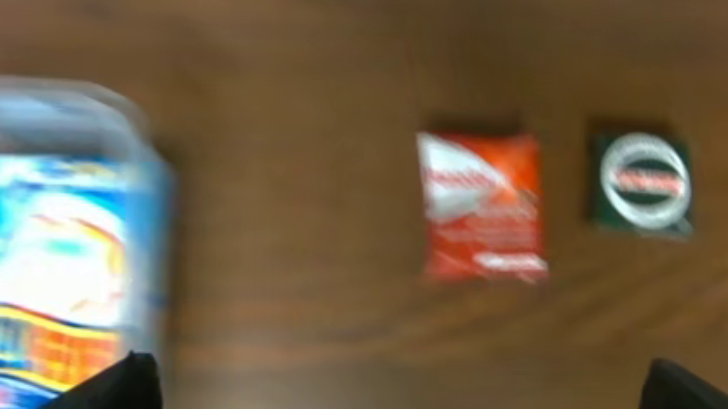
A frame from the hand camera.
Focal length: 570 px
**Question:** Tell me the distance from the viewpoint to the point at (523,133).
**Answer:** 14.7 inches from the camera.

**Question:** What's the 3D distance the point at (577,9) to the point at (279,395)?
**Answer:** I'd say 12.9 inches.

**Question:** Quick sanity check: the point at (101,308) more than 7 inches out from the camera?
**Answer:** yes

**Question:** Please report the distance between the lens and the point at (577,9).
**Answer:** It's about 15.2 inches away.

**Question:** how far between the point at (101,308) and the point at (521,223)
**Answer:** It's about 9.6 inches.

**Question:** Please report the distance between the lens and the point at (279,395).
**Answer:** 13.8 inches from the camera.

